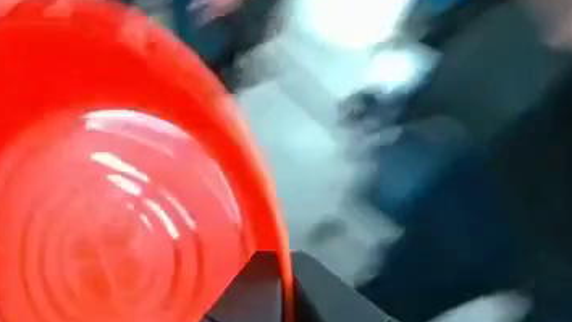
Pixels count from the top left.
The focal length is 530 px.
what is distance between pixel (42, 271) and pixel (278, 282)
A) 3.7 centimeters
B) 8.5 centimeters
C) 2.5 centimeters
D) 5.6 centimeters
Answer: B
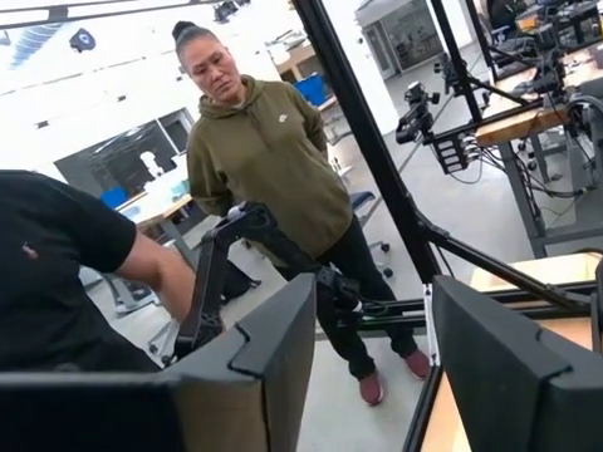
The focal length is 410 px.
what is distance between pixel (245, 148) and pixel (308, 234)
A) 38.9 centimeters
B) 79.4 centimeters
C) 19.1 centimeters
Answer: A
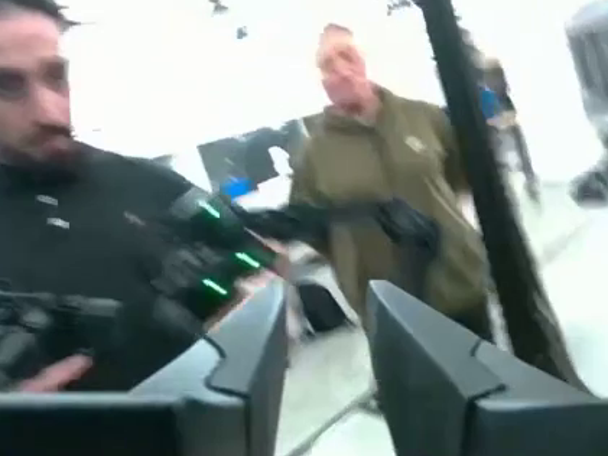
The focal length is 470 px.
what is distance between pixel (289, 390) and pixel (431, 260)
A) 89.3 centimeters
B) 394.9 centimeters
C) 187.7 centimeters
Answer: C
